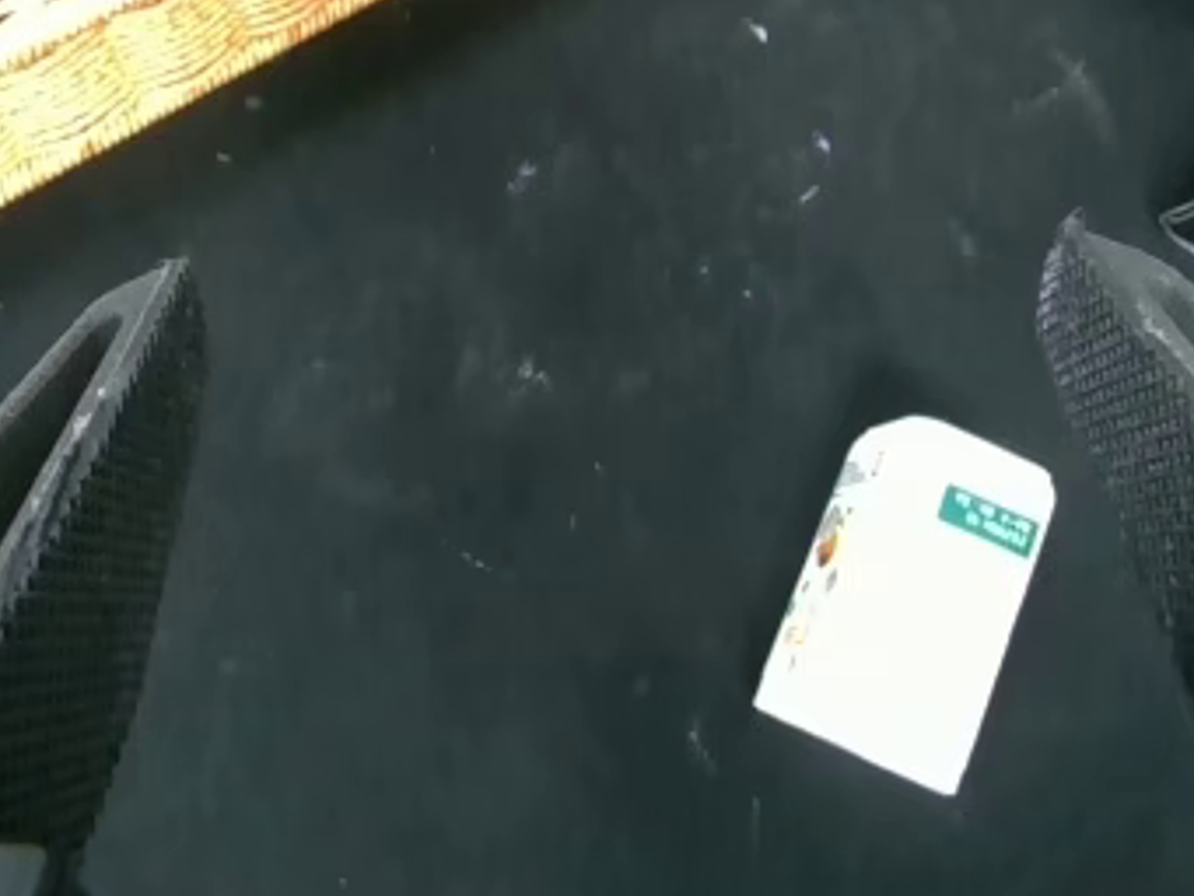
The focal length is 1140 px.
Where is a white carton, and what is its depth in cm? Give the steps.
Position in the image: (884, 663)
Edges: (852, 752), (970, 437)
Span in pixels = sqrt((970 - 852)^2 + (752 - 437)^2) = 336 px
Physical span: about 7.8 cm
Depth = focal length * physical span / span in pixels = 1140 * 7.8 / 336 = 26.5 cm
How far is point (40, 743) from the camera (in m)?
0.08
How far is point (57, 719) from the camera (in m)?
0.08
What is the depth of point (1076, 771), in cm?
29.2
